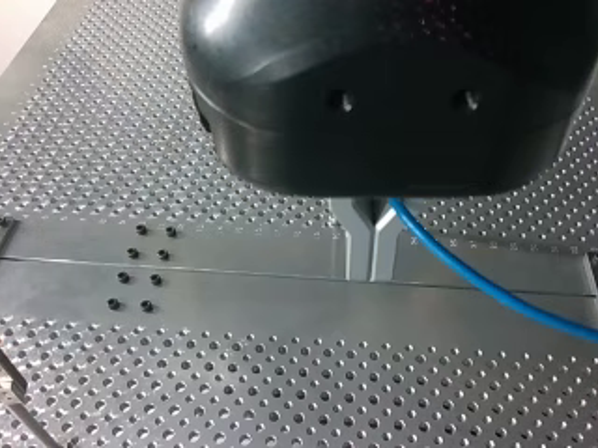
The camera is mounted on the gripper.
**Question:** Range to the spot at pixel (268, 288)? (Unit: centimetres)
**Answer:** about 53.6cm

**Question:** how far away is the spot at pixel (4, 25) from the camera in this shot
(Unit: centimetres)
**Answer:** about 164.2cm

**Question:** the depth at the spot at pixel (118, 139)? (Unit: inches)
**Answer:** about 26.9in

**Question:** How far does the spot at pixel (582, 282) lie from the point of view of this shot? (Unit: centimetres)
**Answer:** about 53.2cm

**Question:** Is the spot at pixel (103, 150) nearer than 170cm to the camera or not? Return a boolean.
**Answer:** true

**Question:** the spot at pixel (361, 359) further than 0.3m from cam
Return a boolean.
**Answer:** true

